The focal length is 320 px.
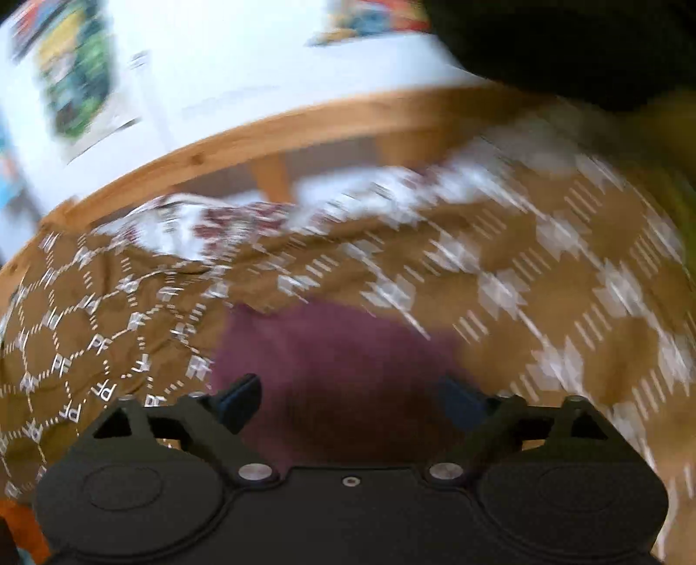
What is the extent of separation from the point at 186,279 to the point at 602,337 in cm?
47.0

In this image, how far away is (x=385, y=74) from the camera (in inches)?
15.72

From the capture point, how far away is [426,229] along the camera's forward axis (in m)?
0.286

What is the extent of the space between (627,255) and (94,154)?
33.26 inches

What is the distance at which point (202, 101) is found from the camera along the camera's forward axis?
42.9 centimetres

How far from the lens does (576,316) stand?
19.9 cm

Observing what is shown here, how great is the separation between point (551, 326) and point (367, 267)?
168 mm

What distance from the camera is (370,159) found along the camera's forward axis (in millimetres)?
451

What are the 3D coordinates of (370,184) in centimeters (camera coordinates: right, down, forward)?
(2.5, -15.8, 42.8)

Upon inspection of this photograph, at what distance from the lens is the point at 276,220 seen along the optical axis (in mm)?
447

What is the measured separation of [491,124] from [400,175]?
15.5 cm

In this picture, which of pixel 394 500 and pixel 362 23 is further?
pixel 362 23

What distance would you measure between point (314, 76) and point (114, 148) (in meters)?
0.422

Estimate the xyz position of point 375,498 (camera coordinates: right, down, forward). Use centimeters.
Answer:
(0.4, 3.5, 5.0)

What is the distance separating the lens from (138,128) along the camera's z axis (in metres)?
0.448

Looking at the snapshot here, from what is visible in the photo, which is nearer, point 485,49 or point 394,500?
point 394,500

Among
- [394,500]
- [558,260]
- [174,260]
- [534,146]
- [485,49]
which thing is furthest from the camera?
[174,260]

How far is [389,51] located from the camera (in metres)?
0.374

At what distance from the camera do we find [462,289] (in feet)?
0.883

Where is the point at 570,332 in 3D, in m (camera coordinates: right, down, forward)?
(0.161, 0.025, 0.200)

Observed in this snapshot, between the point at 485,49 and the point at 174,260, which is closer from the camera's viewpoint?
the point at 485,49

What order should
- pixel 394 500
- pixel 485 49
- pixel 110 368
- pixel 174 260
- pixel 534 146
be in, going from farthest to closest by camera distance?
pixel 174 260
pixel 110 368
pixel 534 146
pixel 485 49
pixel 394 500

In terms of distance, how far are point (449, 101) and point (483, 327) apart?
1.018 feet
